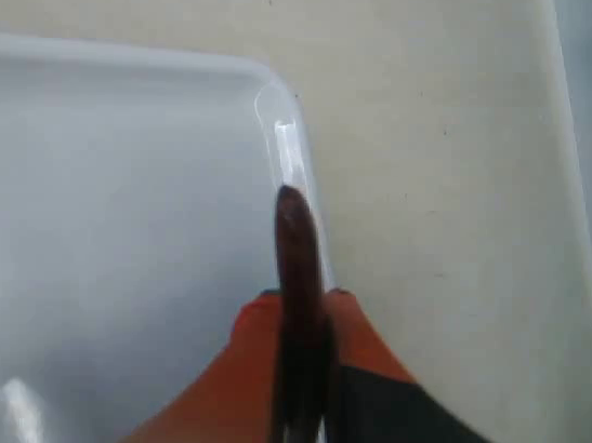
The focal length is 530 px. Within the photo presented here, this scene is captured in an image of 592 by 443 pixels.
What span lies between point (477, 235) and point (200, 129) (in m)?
0.262

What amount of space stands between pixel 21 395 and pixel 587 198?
0.625 m

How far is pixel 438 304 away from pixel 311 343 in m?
0.257

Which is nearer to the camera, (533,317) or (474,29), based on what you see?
(474,29)

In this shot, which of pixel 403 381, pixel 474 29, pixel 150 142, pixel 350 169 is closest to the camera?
pixel 403 381

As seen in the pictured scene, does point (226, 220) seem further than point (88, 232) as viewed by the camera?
Yes

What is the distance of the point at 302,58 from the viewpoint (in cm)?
25.4

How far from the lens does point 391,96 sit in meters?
0.317

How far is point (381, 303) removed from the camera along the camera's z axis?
11.36 inches

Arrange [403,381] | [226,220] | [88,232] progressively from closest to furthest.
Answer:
1. [403,381]
2. [88,232]
3. [226,220]

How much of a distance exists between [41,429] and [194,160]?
3.82 inches

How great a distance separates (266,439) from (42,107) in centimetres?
13.1

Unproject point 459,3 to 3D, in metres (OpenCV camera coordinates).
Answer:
(0.128, -0.171, 0.410)

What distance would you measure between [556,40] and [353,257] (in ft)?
1.580

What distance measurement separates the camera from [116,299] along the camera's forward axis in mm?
169

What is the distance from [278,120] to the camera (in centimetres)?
23.0

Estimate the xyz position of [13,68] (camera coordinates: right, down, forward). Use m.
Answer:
(-0.080, -0.043, 0.151)

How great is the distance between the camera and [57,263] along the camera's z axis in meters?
0.157

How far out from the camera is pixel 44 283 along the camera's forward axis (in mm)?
154

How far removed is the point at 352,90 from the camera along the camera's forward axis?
0.285 meters

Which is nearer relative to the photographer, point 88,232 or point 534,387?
point 88,232

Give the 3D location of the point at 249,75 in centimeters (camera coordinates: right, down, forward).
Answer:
(-1.9, -6.1, 21.7)

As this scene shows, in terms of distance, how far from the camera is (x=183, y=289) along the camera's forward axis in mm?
188
